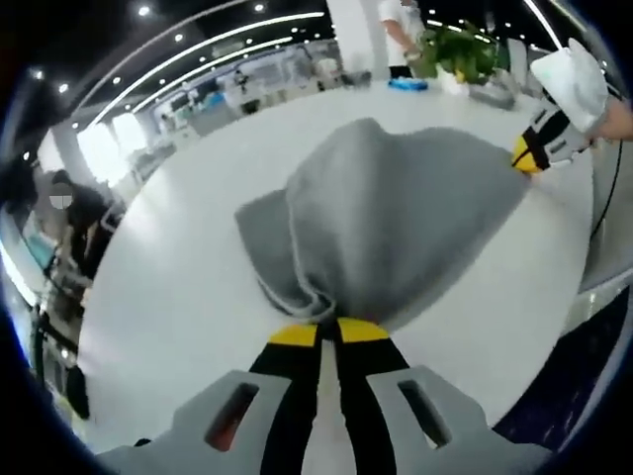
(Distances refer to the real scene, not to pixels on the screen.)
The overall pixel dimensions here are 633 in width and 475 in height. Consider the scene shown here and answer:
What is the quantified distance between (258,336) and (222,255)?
0.349 feet

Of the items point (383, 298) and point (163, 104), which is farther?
point (163, 104)

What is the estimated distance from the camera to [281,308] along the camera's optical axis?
0.148 m

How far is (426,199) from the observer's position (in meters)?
0.174

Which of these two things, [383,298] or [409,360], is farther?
[383,298]

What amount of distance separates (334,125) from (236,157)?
23.1cm

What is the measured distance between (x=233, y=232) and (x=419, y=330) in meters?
0.212

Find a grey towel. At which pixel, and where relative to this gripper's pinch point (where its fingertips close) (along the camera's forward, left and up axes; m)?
[396,223], offset (0.030, -0.057, 0.056)

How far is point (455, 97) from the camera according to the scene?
536 millimetres

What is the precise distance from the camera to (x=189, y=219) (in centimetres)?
28.3

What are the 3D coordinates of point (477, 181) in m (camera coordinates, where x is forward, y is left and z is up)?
(0.182, -0.167, 0.053)

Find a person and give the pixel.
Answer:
(401,35)

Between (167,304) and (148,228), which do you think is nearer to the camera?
(167,304)

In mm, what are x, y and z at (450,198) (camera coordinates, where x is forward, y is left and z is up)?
(174, -120, 30)

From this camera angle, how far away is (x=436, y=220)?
161 mm

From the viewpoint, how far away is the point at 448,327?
109 mm

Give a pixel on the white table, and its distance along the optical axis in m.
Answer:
(188, 297), 0.174 m

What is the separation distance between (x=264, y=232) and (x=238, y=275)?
0.158ft

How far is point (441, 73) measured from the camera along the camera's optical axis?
0.543m

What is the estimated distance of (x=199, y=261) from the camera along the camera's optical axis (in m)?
0.208
